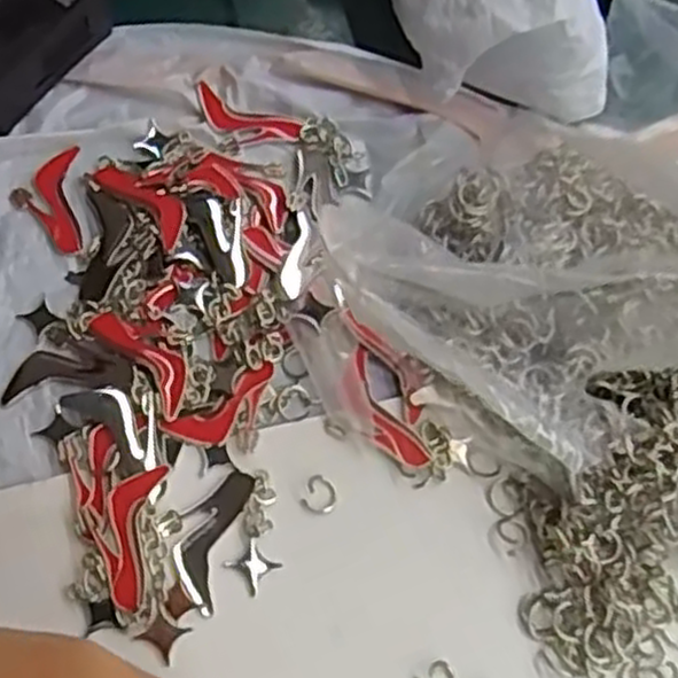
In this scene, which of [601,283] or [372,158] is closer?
[601,283]

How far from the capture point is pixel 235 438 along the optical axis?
30.3 centimetres

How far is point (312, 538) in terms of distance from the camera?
0.300 metres

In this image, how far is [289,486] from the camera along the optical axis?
304 millimetres

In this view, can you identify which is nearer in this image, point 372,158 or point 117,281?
point 117,281

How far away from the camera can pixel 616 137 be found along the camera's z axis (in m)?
0.382

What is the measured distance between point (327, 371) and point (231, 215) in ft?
0.229

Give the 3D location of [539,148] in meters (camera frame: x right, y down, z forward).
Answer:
(0.077, -0.076, 0.371)

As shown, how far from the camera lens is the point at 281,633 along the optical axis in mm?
286

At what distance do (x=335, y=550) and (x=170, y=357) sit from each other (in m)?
0.086

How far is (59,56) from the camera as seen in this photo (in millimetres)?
330

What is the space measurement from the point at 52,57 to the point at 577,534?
25.4 cm

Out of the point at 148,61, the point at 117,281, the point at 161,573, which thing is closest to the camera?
the point at 161,573

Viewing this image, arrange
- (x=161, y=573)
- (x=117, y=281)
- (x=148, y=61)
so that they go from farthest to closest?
(x=148, y=61)
(x=117, y=281)
(x=161, y=573)

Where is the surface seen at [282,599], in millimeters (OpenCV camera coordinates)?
(-20, 85, 290)

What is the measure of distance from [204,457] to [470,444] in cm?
9.3

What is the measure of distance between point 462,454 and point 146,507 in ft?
0.368

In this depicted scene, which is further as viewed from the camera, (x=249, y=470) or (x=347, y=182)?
(x=347, y=182)

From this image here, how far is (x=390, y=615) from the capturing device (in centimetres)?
29.8

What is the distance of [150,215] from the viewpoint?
12.73 inches

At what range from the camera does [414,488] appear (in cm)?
31.4

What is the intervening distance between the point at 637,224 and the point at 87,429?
206mm

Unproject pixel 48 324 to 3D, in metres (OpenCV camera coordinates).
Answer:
(-0.105, -0.005, 0.304)
